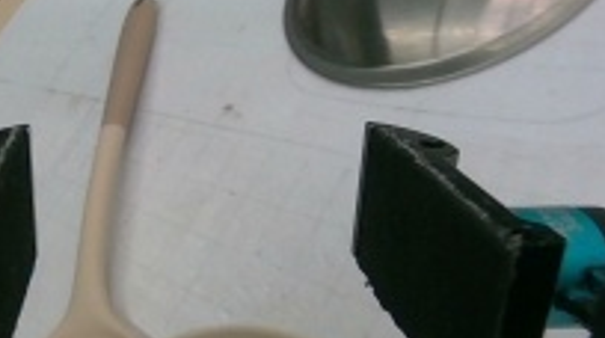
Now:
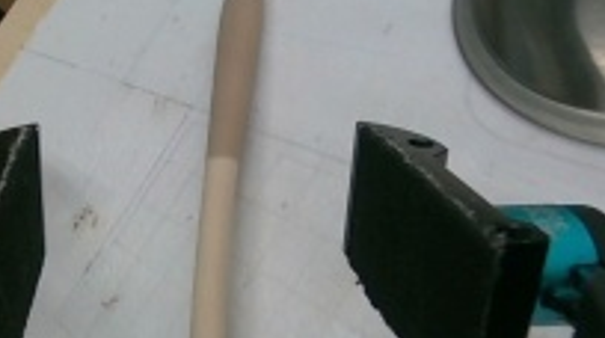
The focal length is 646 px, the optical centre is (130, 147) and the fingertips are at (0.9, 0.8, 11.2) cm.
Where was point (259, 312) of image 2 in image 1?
[135, 240]
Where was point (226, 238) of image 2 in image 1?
[111, 184]
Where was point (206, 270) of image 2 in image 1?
[93, 206]
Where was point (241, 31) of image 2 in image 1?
[136, 37]
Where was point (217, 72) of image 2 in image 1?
[115, 67]
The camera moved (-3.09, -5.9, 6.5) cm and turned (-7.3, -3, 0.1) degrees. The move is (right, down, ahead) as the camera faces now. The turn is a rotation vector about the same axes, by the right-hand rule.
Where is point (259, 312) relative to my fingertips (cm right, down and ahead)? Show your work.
Same point in image 1: (135, 240)
Lens distortion: small
Corrected for the turn = (135, 240) rotated by (7.3, 3, -0.1) degrees = (169, 157)
Disparity in y = 157 - 312 = -155 px
Pixels from centre = 157 - 147 = 10 px
Depth = (focal length × move down - pixels from centre × move ahead) / disparity = (646 × (-5.9) - 10 × 6.5) / (-155) = (-3811.4 - 65) / (-155) = -3876.4 / (-155) = 25.0 cm
Right of the camera = (x - centre x) × depth / focal length = (259 - 130) × 25.0 / 646 = 5.0 cm
Down from the camera = (y - centre y) × depth / focal length = (312 - 147) × 25.0 / 646 = 6.4 cm
Offset = (right, down, depth) - fingertips = (5.0, 6.4, 25.0) - (0.9, 0.8, 11.2) = (4.1, 5.6, 13.8) cm
Would the fingertips close on that exact spot? no
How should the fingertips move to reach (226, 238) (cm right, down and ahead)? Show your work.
Same point in image 1: (111, 184)
Lens distortion: small
Corrected for the turn = (111, 184) rotated by (7.3, 3, -0.1) degrees = (145, 102)
Disparity in y = 102 - 238 = -136 px
Pixels from centre = 102 - 147 = -45 px
Depth = (focal length × move down - pixels from centre × move ahead) / disparity = (646 × (-5.9) - (-45) × 6.5) / (-136) = (-3811.4 - (-292.5)) / (-136) = -3518.9 / (-136) = 25.9 cm
Right of the camera = (x - centre x) × depth / focal length = (226 - 130) × 25.9 / 646 = 3.8 cm
Down from the camera = (y - centre y) × depth / focal length = (238 - 147) × 25.9 / 646 = 3.6 cm
Offset = (right, down, depth) - fingertips = (3.8, 3.6, 25.9) - (0.9, 0.8, 11.2) = (2.9, 2.8, 14.7) cm
Would the fingertips close on that exact spot? no
